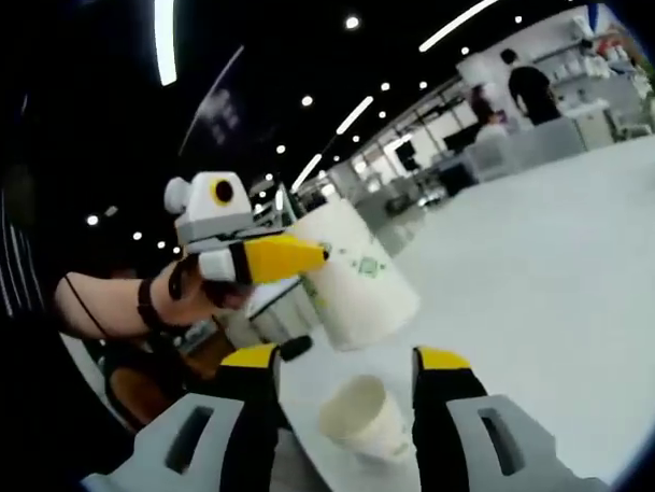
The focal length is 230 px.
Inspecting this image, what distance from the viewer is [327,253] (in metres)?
0.13

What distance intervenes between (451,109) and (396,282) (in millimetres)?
6338

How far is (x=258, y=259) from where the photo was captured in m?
0.13

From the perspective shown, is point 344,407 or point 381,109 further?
point 381,109

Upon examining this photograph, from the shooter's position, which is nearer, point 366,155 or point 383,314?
point 383,314

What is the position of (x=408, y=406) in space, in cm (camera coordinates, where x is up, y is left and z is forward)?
(-21.3, -10.2, 23.3)

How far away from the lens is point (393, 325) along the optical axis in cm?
12.6

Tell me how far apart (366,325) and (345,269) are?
1.41 inches

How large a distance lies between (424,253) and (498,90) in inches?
115.59

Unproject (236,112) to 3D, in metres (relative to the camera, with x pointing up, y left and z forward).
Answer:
(0.413, 0.292, 0.583)

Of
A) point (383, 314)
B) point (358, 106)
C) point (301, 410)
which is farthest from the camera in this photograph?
point (358, 106)

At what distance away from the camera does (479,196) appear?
0.83 meters

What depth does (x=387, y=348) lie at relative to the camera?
0.38 m

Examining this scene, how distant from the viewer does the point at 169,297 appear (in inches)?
7.61

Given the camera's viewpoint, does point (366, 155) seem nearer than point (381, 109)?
No

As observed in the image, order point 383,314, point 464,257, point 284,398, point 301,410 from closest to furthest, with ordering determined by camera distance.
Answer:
point 383,314 < point 301,410 < point 284,398 < point 464,257

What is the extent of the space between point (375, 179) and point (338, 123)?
76.35 inches

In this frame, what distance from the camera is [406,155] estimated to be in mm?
4440

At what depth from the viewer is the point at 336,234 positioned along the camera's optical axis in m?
0.13

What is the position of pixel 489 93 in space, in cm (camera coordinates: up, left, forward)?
(194.2, -198.0, 181.7)

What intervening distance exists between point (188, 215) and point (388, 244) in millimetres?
4085

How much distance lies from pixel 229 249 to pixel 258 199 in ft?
21.17

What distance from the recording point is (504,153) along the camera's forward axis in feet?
2.60
